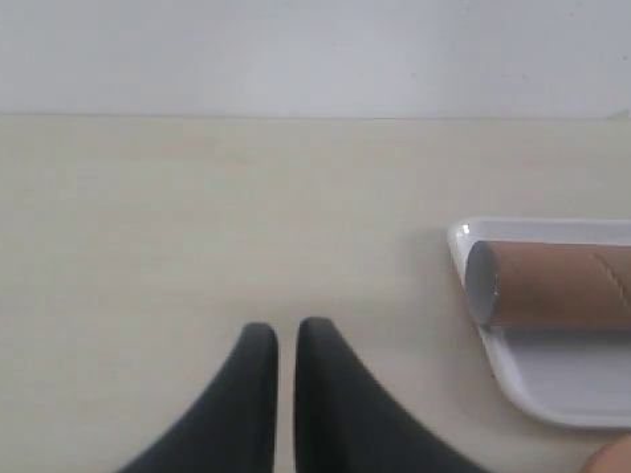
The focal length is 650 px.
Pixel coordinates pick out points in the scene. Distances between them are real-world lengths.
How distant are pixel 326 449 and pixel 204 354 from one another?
12.42 inches

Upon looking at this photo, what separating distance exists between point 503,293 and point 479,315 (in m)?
0.03

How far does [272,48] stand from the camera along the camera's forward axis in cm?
63.6

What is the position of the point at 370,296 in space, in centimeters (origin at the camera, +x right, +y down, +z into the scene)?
(3.7, 4.0, 43.7)

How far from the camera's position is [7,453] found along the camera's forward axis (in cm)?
32.2

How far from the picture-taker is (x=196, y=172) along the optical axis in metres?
0.57

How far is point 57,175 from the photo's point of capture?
560mm

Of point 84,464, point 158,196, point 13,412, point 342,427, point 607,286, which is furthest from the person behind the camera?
point 158,196

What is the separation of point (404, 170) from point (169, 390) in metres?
0.32

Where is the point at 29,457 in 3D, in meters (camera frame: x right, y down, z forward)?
(-0.141, 0.109, 0.320)

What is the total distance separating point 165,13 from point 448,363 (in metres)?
0.42

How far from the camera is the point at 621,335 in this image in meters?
0.41

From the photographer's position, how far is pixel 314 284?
446 mm

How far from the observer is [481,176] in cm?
58.4

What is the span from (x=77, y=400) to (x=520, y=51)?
0.52 meters

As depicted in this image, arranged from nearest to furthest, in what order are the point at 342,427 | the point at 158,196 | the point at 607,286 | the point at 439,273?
the point at 342,427 < the point at 607,286 < the point at 439,273 < the point at 158,196

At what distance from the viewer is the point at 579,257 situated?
0.39 m

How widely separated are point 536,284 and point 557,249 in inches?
1.16

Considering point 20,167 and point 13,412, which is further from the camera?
point 20,167

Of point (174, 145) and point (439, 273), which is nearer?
point (439, 273)

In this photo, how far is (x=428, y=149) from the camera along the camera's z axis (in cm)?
62.9

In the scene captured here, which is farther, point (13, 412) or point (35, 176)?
point (35, 176)

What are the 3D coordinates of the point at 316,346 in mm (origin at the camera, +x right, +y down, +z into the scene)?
(0, 18, 104)
